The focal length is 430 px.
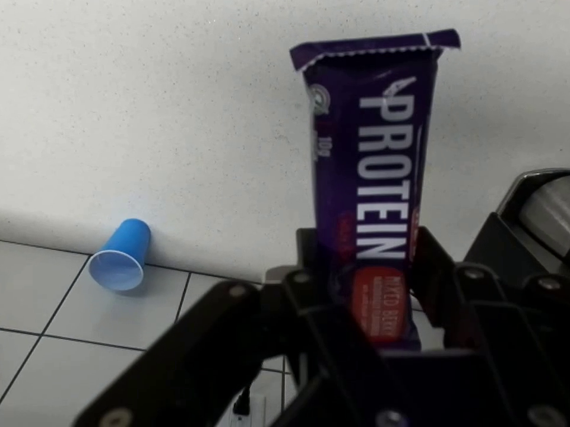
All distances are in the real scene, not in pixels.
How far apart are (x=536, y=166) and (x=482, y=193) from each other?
0.314 ft

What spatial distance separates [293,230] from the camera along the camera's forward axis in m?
0.830

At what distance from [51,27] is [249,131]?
1.068 ft

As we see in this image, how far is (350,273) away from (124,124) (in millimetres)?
658

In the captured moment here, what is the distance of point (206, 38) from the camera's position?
2.082ft

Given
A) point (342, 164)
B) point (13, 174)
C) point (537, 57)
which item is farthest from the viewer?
point (13, 174)

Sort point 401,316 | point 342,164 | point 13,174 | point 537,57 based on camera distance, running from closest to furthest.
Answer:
point 342,164 < point 401,316 < point 537,57 < point 13,174

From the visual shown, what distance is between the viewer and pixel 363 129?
124 mm

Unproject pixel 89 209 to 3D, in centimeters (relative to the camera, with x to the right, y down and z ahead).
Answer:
(-36.7, -0.8, 81.1)

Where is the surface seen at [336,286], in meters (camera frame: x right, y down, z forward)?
(0.017, 0.025, 0.147)

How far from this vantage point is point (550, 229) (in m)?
0.702

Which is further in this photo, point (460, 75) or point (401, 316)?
point (460, 75)

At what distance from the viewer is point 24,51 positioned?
65.1cm

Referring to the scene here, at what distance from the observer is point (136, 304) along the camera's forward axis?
2.610ft

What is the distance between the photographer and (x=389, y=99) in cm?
12.0

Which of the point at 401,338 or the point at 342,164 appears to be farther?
the point at 401,338

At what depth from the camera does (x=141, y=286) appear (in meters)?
0.832

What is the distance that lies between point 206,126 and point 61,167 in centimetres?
27.6

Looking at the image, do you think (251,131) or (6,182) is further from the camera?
(6,182)

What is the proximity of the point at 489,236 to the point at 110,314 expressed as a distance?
69.6 centimetres

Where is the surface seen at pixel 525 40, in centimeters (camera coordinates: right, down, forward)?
(34.8, -25.2, 62.7)

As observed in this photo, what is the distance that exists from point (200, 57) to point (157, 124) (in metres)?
0.137

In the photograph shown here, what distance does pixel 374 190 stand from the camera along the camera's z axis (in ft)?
0.436
